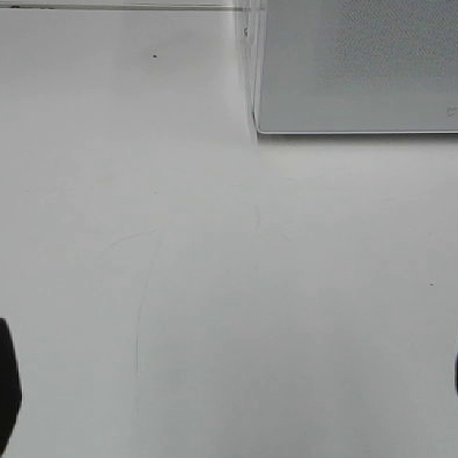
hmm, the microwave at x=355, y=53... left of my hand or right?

right

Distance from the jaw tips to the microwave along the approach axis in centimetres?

Still 38.6 cm.

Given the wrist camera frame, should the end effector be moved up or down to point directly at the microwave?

Shift up, then it points at the microwave.

